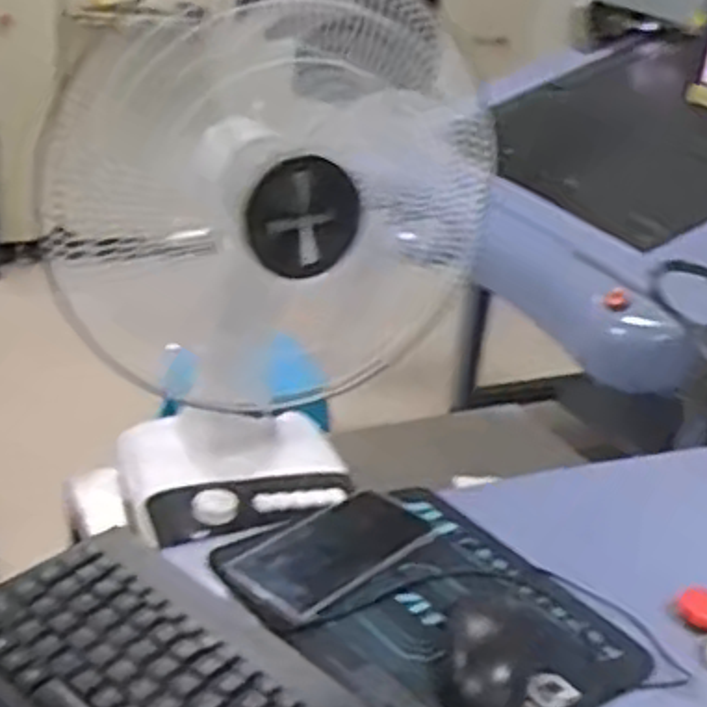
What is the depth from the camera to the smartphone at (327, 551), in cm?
76.3
